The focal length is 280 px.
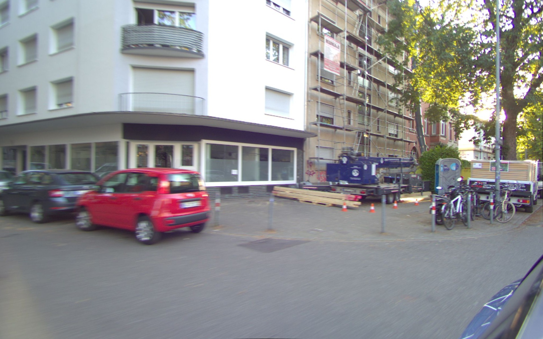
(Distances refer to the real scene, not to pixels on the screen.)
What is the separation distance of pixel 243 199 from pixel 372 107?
429 inches

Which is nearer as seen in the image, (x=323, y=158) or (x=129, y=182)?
(x=129, y=182)

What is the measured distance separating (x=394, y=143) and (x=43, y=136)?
81.7ft

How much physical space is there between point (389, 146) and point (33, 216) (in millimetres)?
23504

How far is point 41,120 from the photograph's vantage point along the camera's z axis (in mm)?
12014

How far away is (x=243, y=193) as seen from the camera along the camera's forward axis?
13.8 m

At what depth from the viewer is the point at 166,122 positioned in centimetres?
1195

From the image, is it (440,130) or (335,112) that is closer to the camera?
(335,112)

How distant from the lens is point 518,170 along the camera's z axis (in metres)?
11.1

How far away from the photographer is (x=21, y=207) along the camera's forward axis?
8194mm

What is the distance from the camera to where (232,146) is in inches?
638

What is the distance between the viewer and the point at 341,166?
40.1 ft

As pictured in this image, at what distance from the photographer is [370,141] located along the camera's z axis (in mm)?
22120

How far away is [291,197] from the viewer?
13764 millimetres

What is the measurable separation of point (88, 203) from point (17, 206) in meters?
3.59

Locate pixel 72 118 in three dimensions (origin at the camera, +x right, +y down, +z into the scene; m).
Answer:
(-7.81, -1.84, 11.23)

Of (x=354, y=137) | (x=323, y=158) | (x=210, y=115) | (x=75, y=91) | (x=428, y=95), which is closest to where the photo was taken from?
(x=210, y=115)

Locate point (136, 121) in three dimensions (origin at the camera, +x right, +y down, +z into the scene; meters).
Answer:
(-5.48, -1.80, 11.68)

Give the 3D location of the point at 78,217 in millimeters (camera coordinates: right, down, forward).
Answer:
(-4664, 1220, 6926)

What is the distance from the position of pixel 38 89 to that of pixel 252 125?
12.0 metres

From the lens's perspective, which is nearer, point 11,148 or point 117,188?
point 117,188

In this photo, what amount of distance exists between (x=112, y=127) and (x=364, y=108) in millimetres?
17237

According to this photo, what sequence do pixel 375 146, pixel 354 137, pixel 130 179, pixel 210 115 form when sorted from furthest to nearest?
pixel 375 146 → pixel 354 137 → pixel 210 115 → pixel 130 179
